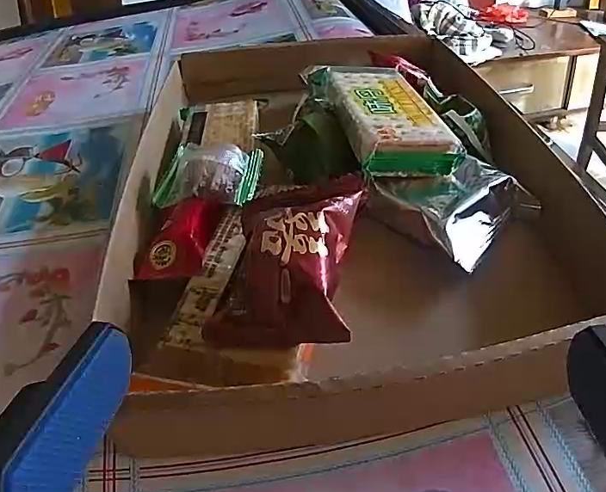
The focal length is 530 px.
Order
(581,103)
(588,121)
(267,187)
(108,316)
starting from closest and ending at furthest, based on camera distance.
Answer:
(108,316) < (267,187) < (588,121) < (581,103)

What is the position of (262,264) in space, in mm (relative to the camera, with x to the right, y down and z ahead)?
(-14, 7, 183)

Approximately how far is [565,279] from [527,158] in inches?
2.93

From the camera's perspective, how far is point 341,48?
385 mm

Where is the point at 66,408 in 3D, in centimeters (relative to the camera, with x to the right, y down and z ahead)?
(-4.1, 2.9, 8.3)

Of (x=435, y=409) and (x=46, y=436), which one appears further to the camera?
(x=435, y=409)

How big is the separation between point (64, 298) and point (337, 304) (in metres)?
0.135

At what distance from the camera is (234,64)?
15.22 inches

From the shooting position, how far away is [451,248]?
221mm

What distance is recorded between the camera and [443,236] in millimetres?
224

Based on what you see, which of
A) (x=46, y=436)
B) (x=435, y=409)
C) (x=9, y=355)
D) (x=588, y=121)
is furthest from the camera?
(x=588, y=121)

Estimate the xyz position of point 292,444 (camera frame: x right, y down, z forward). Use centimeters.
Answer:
(-0.5, 7.0, 17.7)

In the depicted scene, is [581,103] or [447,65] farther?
[581,103]

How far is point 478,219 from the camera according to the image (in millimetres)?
233

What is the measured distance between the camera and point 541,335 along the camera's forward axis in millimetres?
156

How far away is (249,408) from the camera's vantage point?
0.158 m

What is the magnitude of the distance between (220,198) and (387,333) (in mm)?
100

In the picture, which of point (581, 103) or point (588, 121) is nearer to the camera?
point (588, 121)

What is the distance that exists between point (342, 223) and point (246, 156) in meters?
0.085

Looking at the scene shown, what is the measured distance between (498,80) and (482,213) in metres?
1.593

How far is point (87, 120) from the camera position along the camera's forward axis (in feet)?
1.290

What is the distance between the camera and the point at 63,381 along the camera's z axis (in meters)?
0.086

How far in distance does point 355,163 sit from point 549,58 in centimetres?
167.9
